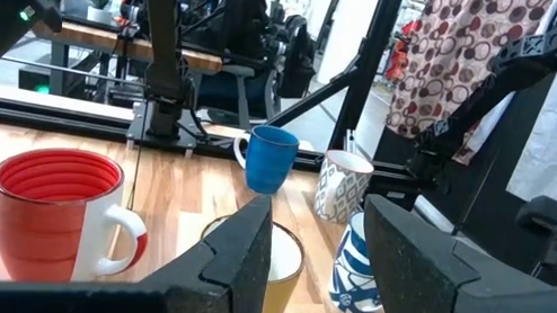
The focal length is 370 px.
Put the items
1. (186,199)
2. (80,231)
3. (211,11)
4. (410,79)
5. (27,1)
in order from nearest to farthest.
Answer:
1. (27,1)
2. (80,231)
3. (186,199)
4. (211,11)
5. (410,79)

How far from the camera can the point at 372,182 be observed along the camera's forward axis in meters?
0.815

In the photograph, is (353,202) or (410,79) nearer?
(353,202)

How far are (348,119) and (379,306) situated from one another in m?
0.421

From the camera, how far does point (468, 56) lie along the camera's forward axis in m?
2.331

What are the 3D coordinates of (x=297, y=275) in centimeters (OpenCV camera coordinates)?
(1.6, 9.8, 30.4)

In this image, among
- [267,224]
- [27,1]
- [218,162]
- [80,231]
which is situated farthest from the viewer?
[218,162]

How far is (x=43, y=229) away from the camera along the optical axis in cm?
25.8

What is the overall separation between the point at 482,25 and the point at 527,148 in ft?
2.750

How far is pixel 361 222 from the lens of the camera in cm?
42.7

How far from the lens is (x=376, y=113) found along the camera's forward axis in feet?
12.447

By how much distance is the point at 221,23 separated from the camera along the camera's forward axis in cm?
173.4

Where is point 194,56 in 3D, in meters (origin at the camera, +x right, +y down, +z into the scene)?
(-0.368, -0.439, 1.606)

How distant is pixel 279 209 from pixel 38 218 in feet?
1.320

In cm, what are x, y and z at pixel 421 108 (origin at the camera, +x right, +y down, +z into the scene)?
(105.6, -35.5, 265.7)

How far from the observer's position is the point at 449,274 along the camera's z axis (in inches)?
2.44

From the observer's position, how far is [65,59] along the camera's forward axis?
5.504ft

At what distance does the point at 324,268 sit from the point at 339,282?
3.02 inches

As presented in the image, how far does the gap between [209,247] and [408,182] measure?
0.829 metres

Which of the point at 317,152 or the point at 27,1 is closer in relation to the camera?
the point at 27,1

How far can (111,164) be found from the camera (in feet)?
1.042

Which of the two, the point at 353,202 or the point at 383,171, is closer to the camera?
the point at 353,202

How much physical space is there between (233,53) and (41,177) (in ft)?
5.404
